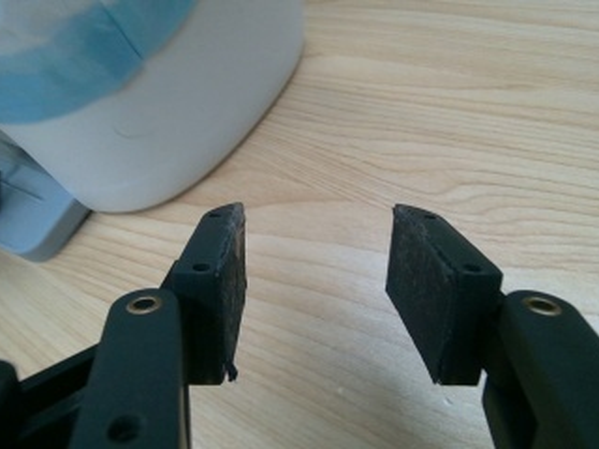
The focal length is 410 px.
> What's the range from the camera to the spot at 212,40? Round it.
about 16 centimetres
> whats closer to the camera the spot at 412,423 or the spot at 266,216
the spot at 412,423
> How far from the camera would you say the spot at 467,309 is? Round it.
about 8 centimetres
